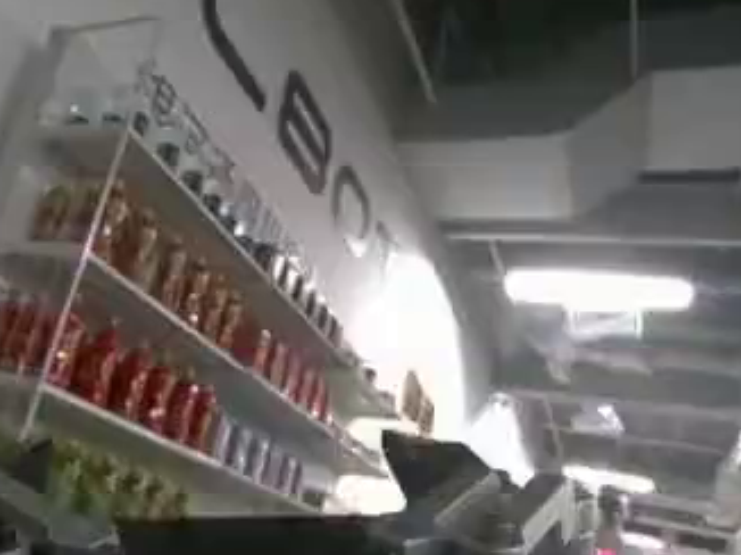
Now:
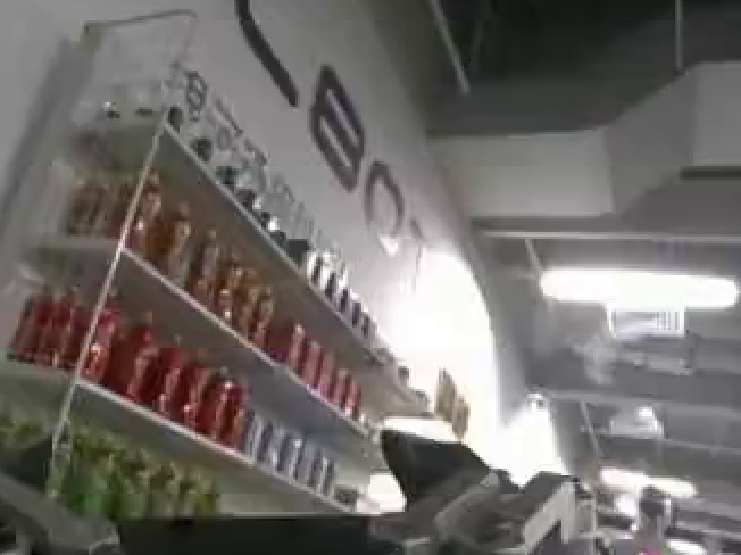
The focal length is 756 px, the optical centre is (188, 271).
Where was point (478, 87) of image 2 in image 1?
[443, 92]
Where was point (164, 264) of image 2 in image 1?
[130, 270]
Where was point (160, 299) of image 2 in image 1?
[126, 304]
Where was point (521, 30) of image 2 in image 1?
[484, 36]
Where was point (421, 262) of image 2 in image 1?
[388, 265]
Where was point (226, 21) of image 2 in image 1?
[192, 26]
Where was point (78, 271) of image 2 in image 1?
[44, 277]
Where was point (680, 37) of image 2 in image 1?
[636, 46]
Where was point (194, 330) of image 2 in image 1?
[161, 335]
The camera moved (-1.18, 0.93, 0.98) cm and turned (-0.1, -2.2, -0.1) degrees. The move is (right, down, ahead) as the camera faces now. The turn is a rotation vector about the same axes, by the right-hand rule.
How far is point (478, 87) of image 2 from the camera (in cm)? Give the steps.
Match in image 1: (443, 92)
Lens distortion: small
Corrected for the turn = (443, 92) rotated by (0.1, 2.2, 0.1) degrees = (476, 89)
Parallax in x = 476 - 478 = -2 px, too small to triangulate
Estimated depth: about 497.7 cm
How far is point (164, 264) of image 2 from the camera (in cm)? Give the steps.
Match in image 1: (130, 270)
Lens distortion: small
Corrected for the turn = (130, 270) rotated by (0.1, 2.2, 0.1) degrees = (159, 269)
Parallax in x = 159 - 164 = -5 px, too small to triangulate
Estimated depth: about 198.0 cm
